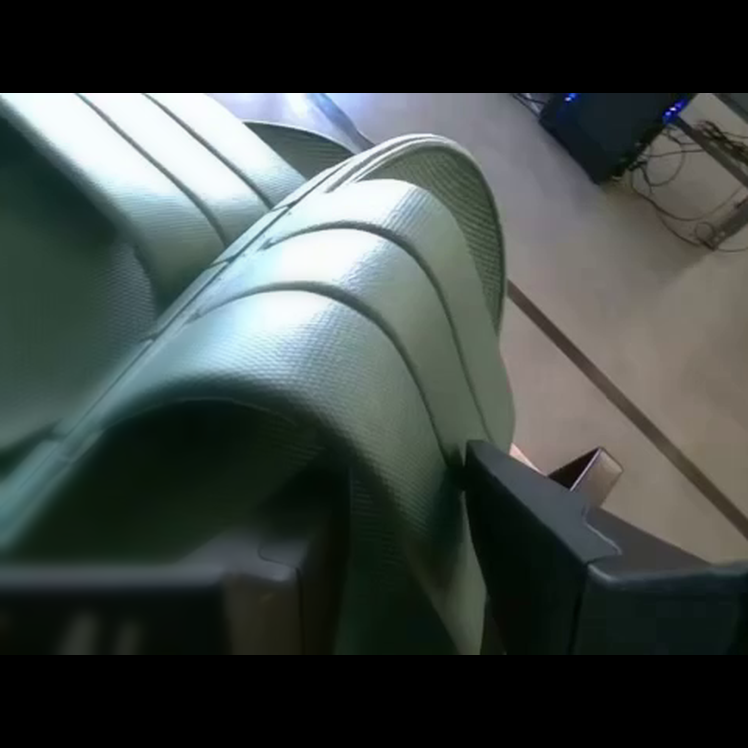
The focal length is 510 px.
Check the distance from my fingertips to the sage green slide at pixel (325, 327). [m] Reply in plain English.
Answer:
Roughly 0.039 meters.
